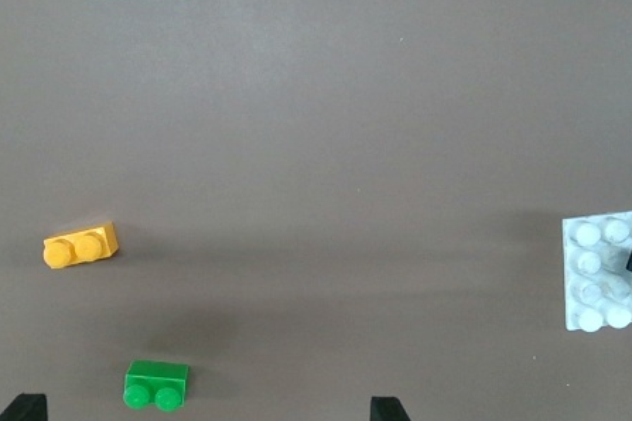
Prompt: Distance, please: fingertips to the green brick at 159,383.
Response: 427 millimeters

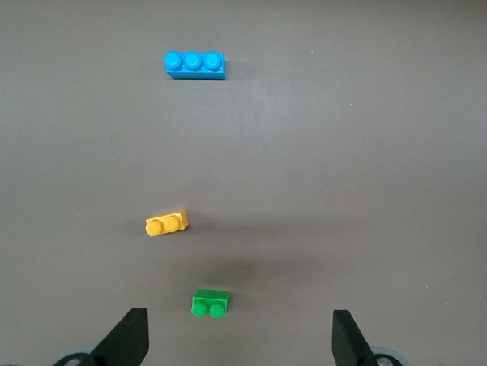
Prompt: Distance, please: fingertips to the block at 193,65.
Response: 447 millimeters

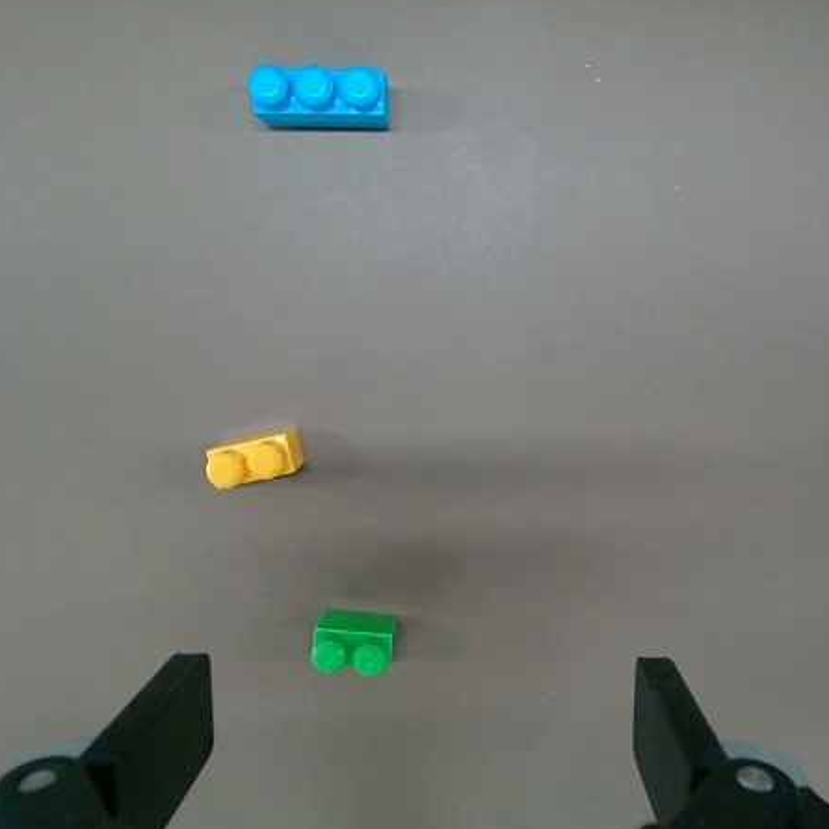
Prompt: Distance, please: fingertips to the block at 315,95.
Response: 447 millimeters

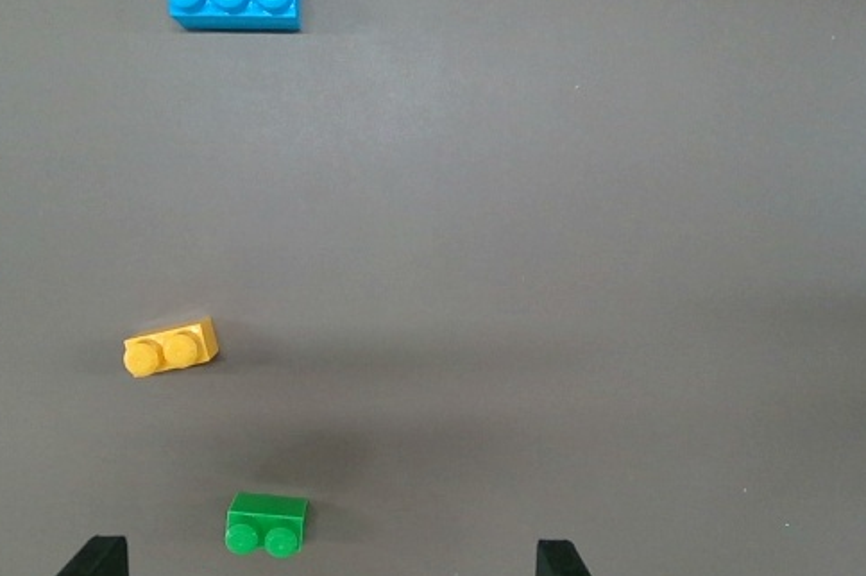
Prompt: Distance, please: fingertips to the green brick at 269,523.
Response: 426 millimeters

